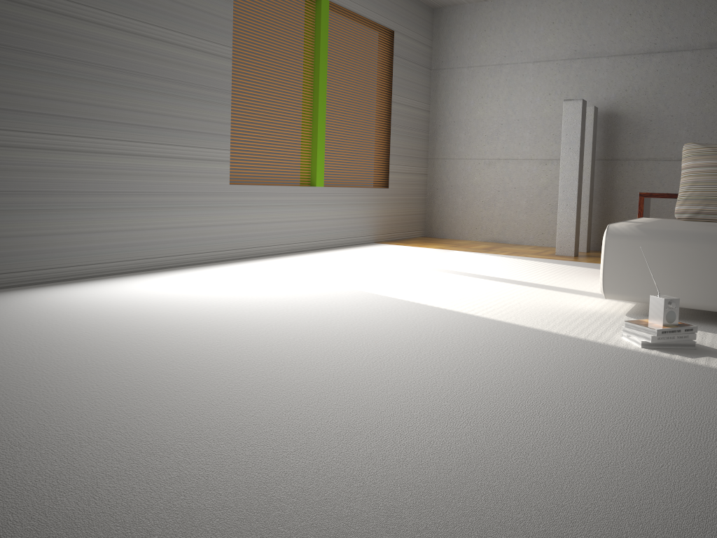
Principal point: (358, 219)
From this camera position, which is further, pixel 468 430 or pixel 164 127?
pixel 164 127

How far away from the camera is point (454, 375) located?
2.34m

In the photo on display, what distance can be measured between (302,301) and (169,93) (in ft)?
6.94

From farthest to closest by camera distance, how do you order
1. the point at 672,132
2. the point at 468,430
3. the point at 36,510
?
the point at 672,132 → the point at 468,430 → the point at 36,510

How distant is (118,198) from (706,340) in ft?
12.3

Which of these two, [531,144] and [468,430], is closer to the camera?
[468,430]

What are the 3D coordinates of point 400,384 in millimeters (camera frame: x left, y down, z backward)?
(-152, 590, -2217)

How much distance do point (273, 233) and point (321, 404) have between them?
3.98 metres

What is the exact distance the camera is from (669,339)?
285 cm

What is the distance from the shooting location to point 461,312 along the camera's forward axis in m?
3.51

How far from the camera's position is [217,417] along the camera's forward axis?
185cm

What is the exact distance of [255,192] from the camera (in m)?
5.64

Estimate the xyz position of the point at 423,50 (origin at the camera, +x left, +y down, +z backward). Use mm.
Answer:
(-868, -2268, -8293)

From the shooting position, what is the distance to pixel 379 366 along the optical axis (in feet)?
7.94

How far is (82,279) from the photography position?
419cm

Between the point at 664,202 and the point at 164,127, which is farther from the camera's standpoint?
the point at 664,202

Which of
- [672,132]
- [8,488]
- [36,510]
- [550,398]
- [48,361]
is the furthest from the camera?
[672,132]

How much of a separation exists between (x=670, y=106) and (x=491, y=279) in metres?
3.70

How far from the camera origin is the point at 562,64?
299 inches

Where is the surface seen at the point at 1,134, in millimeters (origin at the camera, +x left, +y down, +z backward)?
(2136, -509, -3698)

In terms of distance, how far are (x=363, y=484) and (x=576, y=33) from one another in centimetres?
718

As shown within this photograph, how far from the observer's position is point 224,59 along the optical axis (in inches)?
205

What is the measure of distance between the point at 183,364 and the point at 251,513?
3.72 feet
